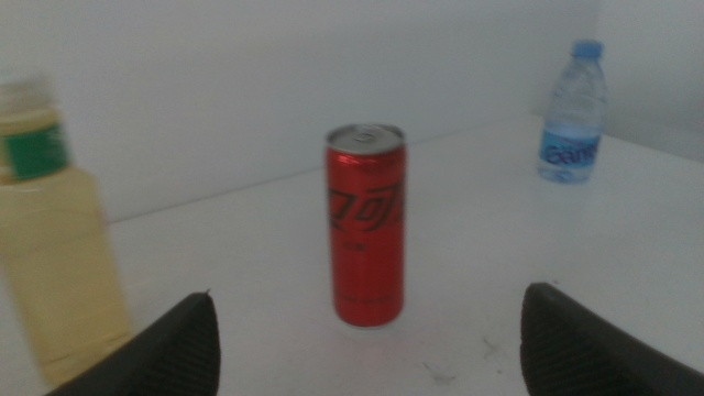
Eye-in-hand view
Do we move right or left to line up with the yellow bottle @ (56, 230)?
left

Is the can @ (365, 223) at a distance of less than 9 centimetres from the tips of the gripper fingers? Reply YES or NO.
NO

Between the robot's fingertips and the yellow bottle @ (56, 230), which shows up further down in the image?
the robot's fingertips

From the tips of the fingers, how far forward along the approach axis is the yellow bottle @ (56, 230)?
16.7 centimetres

